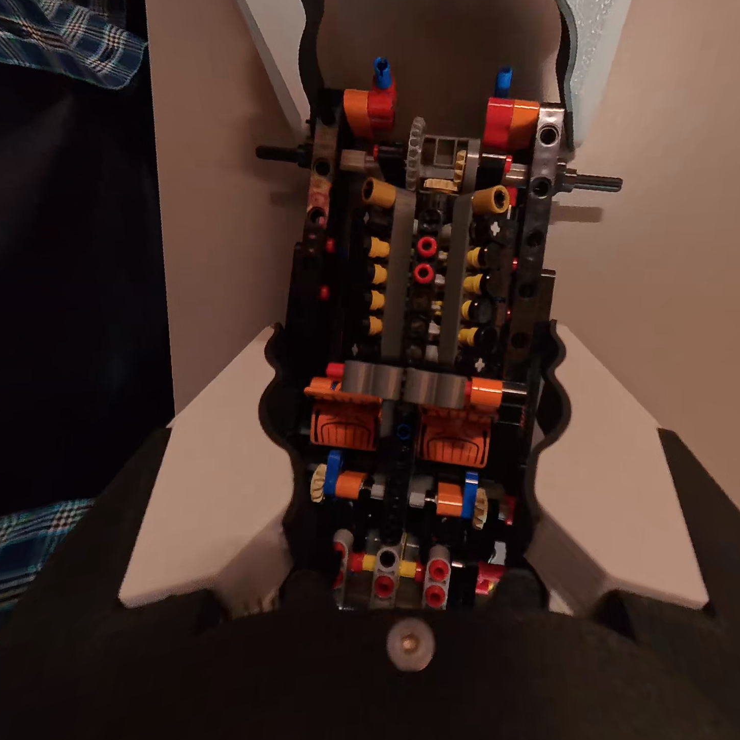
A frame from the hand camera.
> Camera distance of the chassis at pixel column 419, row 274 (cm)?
12.1 cm
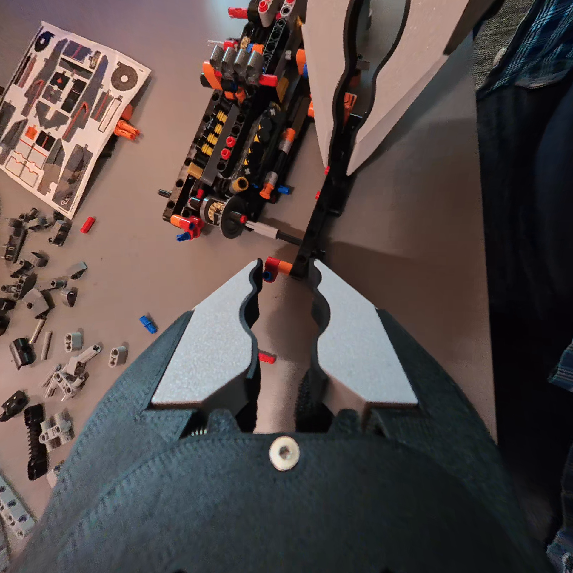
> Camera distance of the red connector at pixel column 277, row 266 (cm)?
14.4 cm
